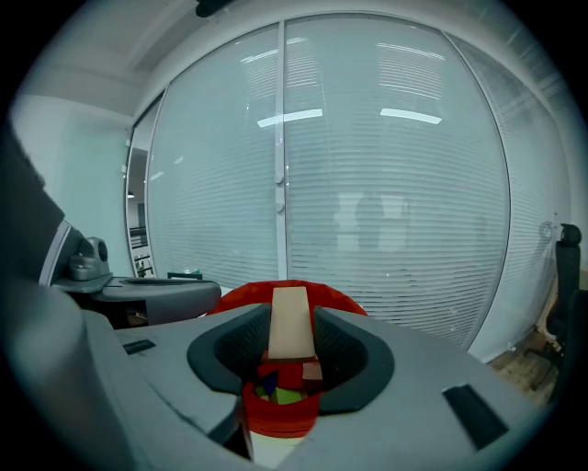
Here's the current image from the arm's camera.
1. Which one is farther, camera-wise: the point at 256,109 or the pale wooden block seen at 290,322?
The point at 256,109
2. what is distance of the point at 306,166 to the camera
Approximately 42.1 cm
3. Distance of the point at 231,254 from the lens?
Approximately 54.6 cm
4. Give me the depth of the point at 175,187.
Approximately 59.6 cm
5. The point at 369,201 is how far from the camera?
Approximately 38.8 cm
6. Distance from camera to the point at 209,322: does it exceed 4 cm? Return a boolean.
True
